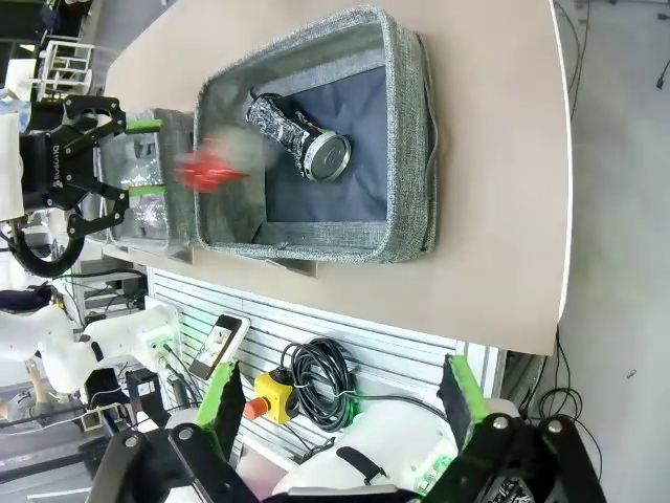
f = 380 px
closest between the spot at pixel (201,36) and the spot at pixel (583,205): spot at pixel (201,36)
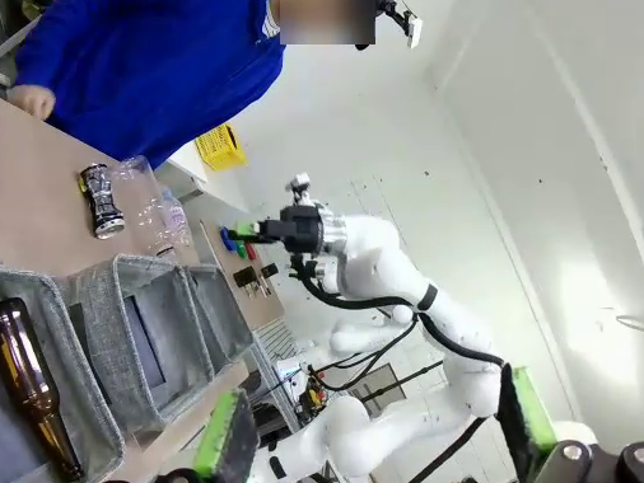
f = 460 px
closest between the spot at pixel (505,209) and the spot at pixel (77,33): spot at pixel (77,33)
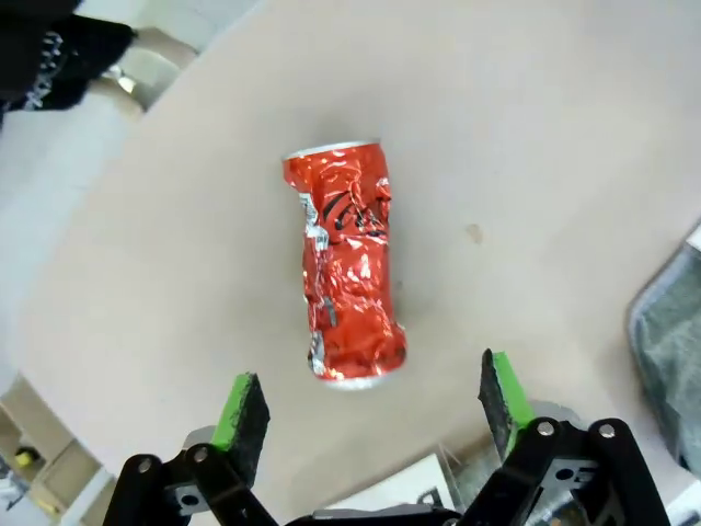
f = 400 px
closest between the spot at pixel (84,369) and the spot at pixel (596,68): spot at pixel (596,68)
